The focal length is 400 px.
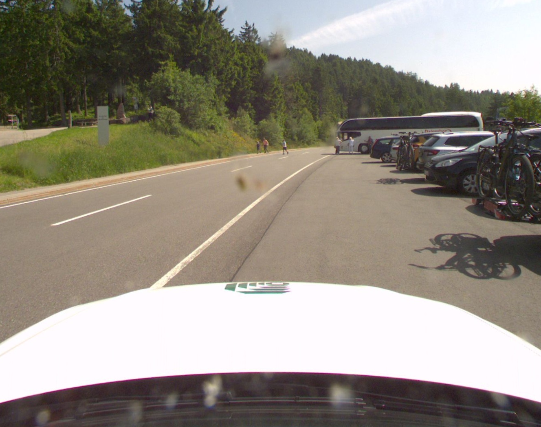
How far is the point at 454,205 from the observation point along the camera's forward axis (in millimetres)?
8459

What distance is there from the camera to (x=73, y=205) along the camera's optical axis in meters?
9.94

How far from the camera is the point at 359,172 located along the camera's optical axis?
1640 centimetres

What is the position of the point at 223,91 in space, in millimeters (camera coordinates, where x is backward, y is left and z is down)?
(-54699, 6883, -17246)

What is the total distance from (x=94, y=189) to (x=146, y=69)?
38.1 meters

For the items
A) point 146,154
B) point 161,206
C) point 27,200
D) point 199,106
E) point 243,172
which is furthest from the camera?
point 199,106

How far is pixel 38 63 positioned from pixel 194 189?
43356mm

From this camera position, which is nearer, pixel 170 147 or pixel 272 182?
pixel 272 182

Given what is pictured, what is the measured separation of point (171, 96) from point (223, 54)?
1220cm

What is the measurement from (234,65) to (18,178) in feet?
170

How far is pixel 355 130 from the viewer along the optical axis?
37630 mm

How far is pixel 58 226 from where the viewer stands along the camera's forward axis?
7.39 meters

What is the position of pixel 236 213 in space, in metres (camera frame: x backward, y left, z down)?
(-8.12, 0.70, -0.02)

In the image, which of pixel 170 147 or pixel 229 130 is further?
pixel 229 130

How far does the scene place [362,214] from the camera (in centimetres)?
773

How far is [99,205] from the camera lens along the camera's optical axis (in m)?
9.90

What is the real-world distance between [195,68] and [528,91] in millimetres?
32179

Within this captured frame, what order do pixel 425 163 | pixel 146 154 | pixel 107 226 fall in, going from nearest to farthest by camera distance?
pixel 107 226
pixel 425 163
pixel 146 154

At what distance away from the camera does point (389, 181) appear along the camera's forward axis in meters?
12.9

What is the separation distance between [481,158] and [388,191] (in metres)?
4.67

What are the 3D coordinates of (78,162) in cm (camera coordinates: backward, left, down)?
(-1803, 904, -232)

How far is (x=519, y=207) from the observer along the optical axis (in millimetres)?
4723

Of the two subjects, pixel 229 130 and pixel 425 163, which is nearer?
pixel 425 163
